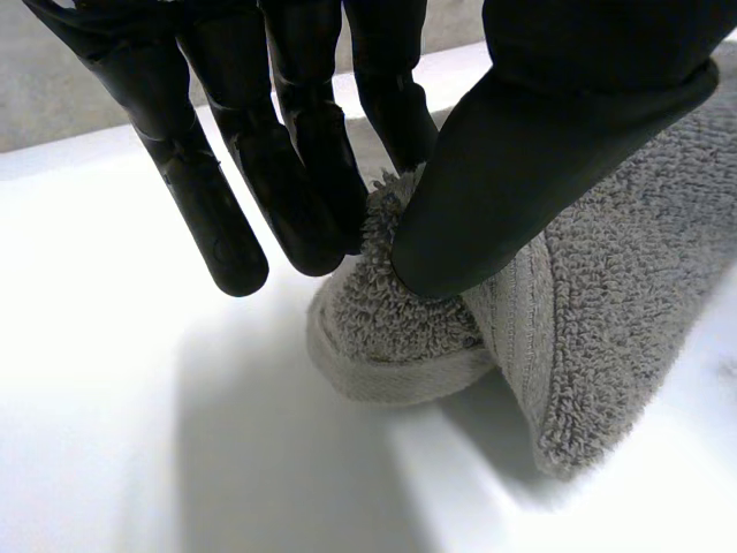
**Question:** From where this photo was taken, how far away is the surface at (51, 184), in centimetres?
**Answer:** 45.7 cm

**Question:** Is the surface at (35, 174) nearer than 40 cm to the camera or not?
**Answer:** nope

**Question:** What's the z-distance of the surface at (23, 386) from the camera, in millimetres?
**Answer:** 213 mm

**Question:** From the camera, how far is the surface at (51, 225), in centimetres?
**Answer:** 36.6 cm

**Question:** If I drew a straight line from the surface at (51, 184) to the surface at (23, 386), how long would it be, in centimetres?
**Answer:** 32.7 cm

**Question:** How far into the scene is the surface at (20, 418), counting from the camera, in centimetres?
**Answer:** 19.6 cm

